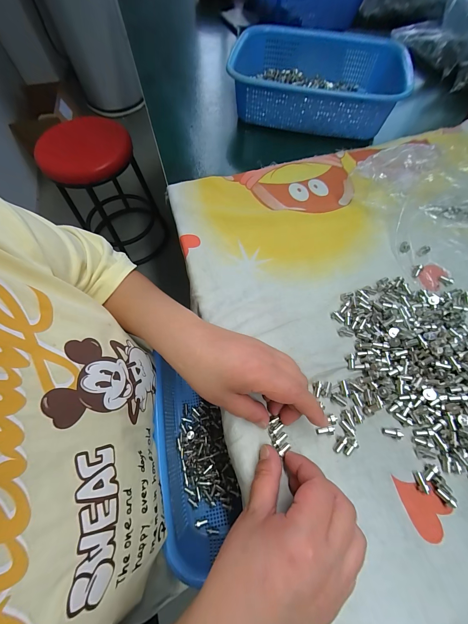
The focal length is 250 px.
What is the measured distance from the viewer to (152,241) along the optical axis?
1489mm

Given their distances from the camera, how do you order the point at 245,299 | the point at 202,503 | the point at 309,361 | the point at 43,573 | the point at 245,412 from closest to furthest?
the point at 43,573, the point at 245,412, the point at 309,361, the point at 245,299, the point at 202,503

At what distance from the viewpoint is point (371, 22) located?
0.570 metres

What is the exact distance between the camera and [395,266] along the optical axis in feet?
1.037

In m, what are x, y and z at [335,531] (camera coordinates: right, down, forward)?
(0.067, 0.145, 0.167)

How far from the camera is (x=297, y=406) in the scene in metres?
0.197

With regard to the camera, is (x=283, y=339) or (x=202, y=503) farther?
(x=202, y=503)

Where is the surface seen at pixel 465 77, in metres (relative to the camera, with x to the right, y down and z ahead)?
(0.426, -0.432, 0.465)

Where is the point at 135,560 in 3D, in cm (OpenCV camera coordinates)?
(-7.5, 18.8, 19.1)

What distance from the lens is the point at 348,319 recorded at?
282mm

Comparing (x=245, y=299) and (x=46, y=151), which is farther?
(x=46, y=151)

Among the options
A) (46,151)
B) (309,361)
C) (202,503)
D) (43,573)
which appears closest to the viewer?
(43,573)

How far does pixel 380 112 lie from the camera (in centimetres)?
38.3

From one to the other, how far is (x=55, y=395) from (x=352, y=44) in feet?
2.196

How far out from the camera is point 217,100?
496mm

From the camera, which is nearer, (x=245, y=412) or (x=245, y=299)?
(x=245, y=412)

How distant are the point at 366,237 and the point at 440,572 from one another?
1.092 feet

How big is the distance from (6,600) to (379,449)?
271 mm

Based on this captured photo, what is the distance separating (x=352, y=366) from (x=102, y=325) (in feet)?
0.808

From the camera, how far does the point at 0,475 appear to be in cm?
14.0

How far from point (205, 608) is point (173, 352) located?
0.545 feet

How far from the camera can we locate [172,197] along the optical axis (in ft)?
1.249

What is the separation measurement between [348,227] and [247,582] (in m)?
0.369
